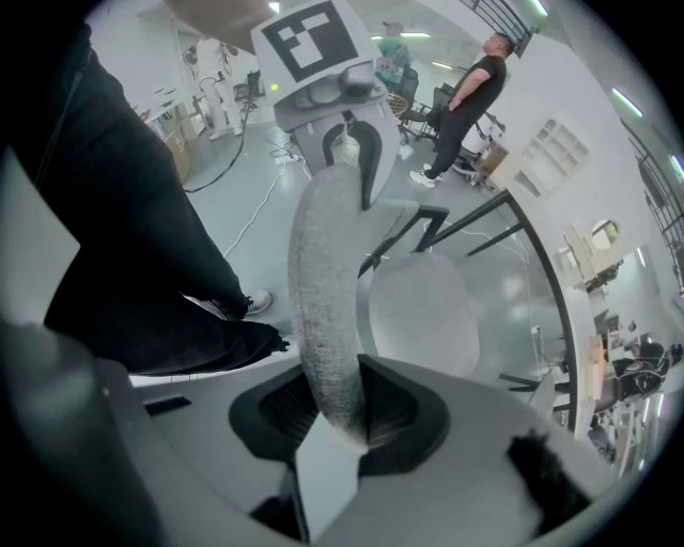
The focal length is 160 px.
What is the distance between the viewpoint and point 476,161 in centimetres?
235.6

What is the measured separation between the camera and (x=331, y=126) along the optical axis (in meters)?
0.120

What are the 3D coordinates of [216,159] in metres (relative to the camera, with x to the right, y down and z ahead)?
(-1.493, -1.333, 1.350)

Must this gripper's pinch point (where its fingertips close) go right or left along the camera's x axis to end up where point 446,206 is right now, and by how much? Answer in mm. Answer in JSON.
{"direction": "right", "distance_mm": 1126}

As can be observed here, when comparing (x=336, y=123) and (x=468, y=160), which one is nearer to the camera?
(x=336, y=123)

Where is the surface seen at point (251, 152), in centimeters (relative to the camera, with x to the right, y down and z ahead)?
(-104.6, -137.8, 142.3)

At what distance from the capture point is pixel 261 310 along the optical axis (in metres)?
0.805

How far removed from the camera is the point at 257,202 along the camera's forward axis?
1109 mm

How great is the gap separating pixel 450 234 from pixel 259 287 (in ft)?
3.639

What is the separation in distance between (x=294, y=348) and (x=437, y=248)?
125.6cm

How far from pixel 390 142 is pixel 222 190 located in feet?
5.300

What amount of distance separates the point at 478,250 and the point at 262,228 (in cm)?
168.7

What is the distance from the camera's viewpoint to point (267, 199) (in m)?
1.133

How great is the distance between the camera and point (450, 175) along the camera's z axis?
1.880 m

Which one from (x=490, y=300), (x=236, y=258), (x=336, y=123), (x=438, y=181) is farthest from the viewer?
(x=438, y=181)

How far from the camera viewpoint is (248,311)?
769mm

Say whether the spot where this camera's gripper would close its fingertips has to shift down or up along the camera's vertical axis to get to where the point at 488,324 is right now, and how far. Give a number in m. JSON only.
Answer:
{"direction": "down", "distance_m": 0.357}

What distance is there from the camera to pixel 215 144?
1.506 m

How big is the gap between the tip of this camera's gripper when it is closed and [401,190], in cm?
171.4

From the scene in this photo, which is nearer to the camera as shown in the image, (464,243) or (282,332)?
(282,332)

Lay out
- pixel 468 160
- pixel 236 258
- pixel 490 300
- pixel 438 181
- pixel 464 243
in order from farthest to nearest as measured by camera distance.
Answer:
pixel 468 160 > pixel 438 181 > pixel 464 243 > pixel 490 300 > pixel 236 258

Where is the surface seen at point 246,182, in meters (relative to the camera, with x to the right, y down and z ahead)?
(-0.872, -0.817, 1.199)

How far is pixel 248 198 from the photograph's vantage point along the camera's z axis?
1119mm

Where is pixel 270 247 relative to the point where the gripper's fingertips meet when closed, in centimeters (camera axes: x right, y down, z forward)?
(-45.9, -21.7, 86.5)

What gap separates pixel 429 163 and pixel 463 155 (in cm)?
142.5

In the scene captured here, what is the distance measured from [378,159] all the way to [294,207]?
1137mm

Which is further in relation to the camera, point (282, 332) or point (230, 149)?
point (230, 149)
